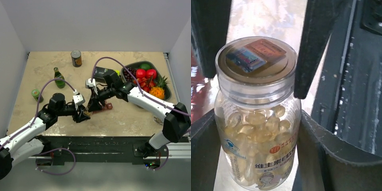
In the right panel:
How wide does the pill bottle at <256, 152> measure? Answer: approx. 4.7 cm
the depth at the pill bottle at <256, 152>? Answer: approx. 10.8 cm
